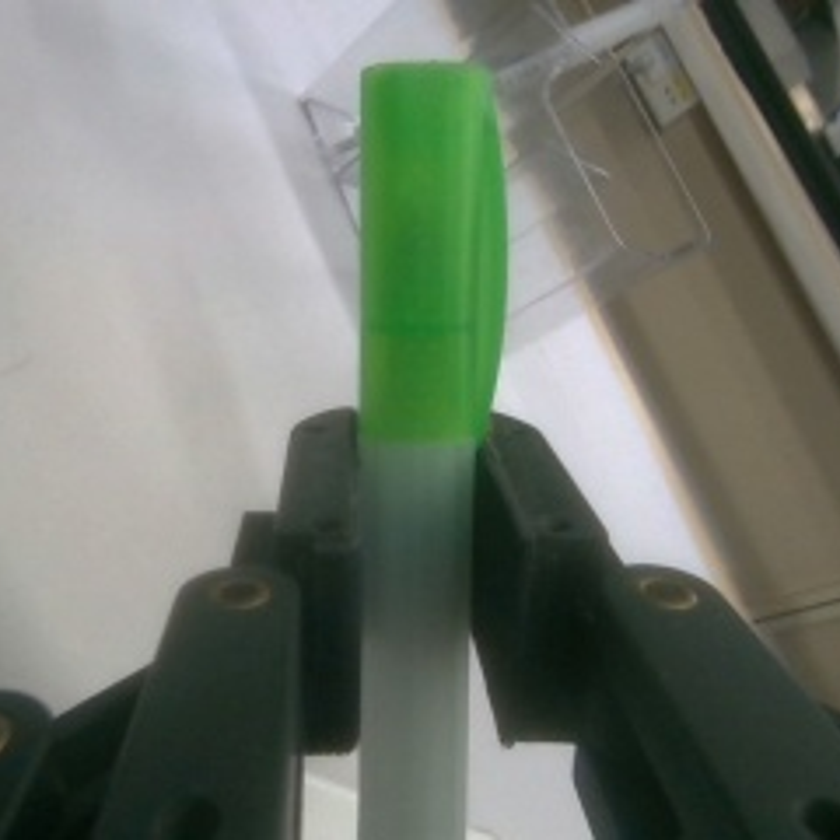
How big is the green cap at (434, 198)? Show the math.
Physical span ≈ 3.9 cm
Edges: (434, 64), (434, 439)
Apparent span = 439 - 64 = 375 px
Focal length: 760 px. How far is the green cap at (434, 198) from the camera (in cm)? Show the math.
Depth = focal length × physical span / apparent span = 760 × 3.9 / 375 = 7.9 cm
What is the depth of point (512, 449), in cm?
8.7
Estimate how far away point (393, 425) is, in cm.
8.4
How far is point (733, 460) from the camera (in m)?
1.602
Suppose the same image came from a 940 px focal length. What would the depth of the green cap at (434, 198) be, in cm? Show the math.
Depth = focal length × physical span / apparent span = 940 × 3.9 / 375 = 9.8 cm
